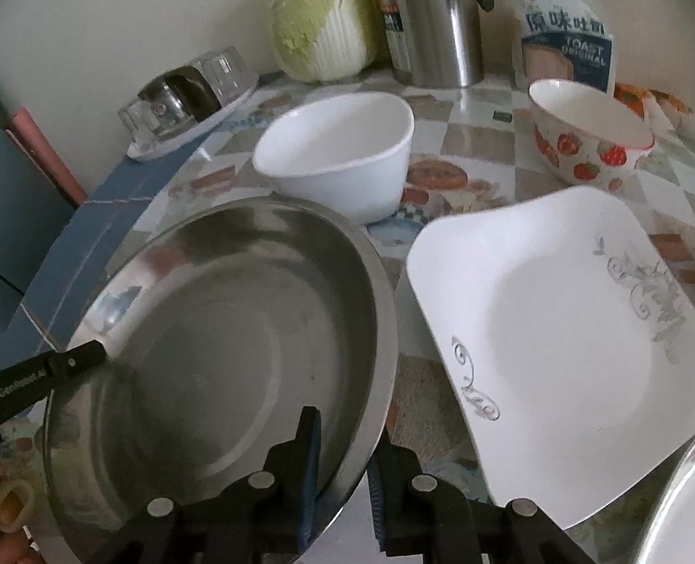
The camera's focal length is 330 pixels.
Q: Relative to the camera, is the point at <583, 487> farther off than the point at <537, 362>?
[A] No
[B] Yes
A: A
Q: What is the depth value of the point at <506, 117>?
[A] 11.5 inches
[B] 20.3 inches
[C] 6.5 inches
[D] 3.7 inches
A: A
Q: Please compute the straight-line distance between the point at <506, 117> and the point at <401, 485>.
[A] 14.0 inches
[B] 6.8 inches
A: A
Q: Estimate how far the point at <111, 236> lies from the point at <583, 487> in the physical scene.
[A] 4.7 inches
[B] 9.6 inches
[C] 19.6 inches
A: C
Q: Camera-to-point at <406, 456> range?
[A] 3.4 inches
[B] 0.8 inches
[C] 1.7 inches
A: A
